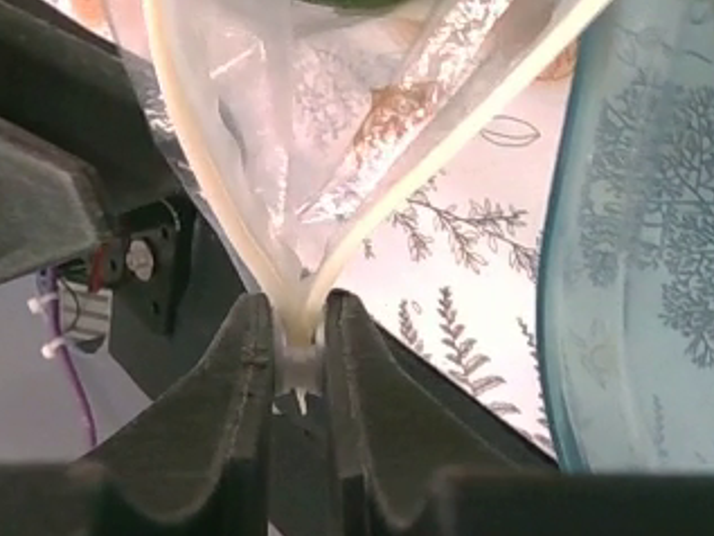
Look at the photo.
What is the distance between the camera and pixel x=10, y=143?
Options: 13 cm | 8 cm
13 cm

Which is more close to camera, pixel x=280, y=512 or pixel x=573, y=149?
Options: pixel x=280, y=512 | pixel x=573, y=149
pixel x=573, y=149

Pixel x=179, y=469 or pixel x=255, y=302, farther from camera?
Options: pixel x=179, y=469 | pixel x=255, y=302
pixel x=255, y=302

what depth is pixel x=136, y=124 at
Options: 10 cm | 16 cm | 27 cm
16 cm

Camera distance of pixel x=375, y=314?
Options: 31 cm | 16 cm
31 cm

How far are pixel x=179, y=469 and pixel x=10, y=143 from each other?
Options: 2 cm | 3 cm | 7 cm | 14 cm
7 cm

